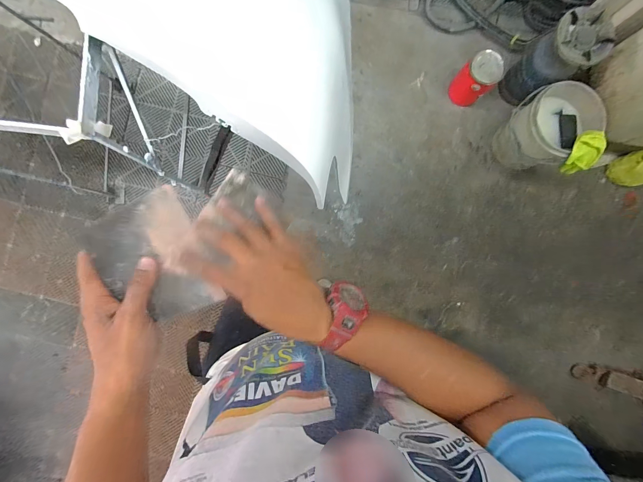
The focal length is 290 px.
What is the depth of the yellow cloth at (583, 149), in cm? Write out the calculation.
Edge pixels: (594, 130), (570, 174)
Physical span ≈ 19.9 cm
Span in the image = √((594 − 570)² + (174 − 130)²) = 50 px
Depth = focal length × physical span ÷ span in the image = 290 × 19.9 ÷ 50 = 115.4 cm
